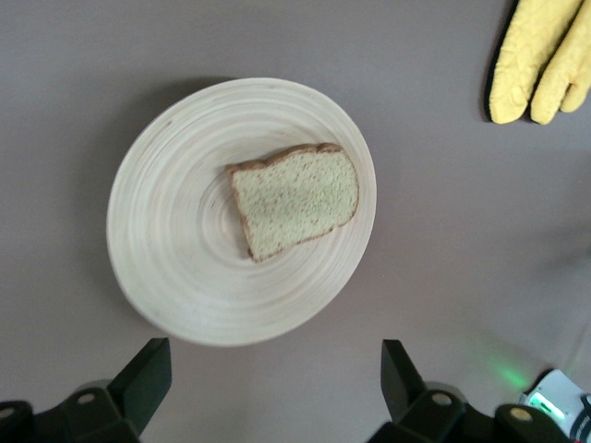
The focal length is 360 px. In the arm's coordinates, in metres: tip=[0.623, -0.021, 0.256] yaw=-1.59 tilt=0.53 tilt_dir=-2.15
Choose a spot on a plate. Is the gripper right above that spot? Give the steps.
Plate: pixel (186, 271)
Spot straight below the gripper: (182, 212)
Offset right in the picture ≈ -0.005 m
Offset up in the picture ≈ -0.069 m
Picture right, in the arm's axes = (cos(yaw), sin(yaw)) = (cos(-1.59), sin(-1.59)) = (-0.019, -1.000)
Picture up, in the arm's axes = (-sin(yaw), cos(yaw)) = (1.000, -0.019)
Move = offset right × picture right + offset up × picture up = -0.005 × (-0.019, -1.000) + (-0.069) × (1.000, -0.019) = (-0.069, 0.006) m
Goal = tip + move = (0.623, -0.021) + (-0.069, 0.006) = (0.554, -0.015) m
Length of the move = √((-0.069)² + 0.006²) = 0.069 m
Lined up (within 0.02 m)? 0.069 ≥ 0.02, so no
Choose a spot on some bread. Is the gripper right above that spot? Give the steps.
Bread: pixel (298, 194)
Spot straight below the gripper: (182, 212)
Offset right in the picture ≈ 0.126 m
Offset up in the picture ≈ 0.006 m
Picture right, in the arm's axes = (cos(yaw), sin(yaw)) = (cos(-1.59), sin(-1.59)) = (-0.019, -1.000)
Picture up, in the arm's axes = (-sin(yaw), cos(yaw)) = (1.000, -0.019)
Move = offset right × picture right + offset up × picture up = 0.126 × (-0.019, -1.000) + 0.006 × (1.000, -0.019) = (0.004, -0.126) m
Goal = tip + move = (0.623, -0.021) + (0.004, -0.126) = (0.627, -0.147) m
Length of the move = √(0.004² + (-0.126)²) = 0.126 m
Lined up (within 0.02 m)? 0.126 ≥ 0.02, so no
